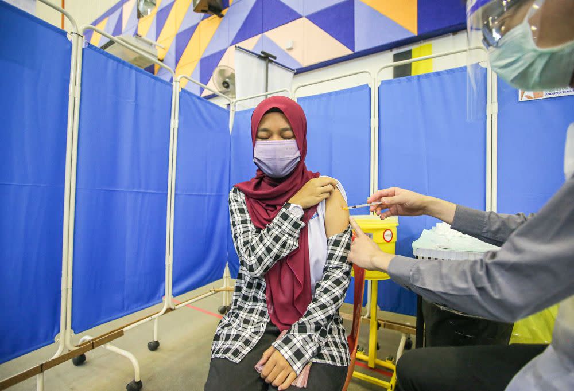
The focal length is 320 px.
distant one of the spot at <347, 138>, the black trousers at <463, 367> - The spot at <347, 138>.
the yellow sharps container depth from viewpoint - 135.3 centimetres.
distance camera to the grey uniform sleeve at <487, 224> - 94.4 centimetres.
camera depth of the plaid sleeve at <320, 306> - 89.8 centimetres.
lens-to-white supplies on tray distance - 116.0 centimetres.
camera depth of the spot at <460, 153> - 162.3 centimetres.
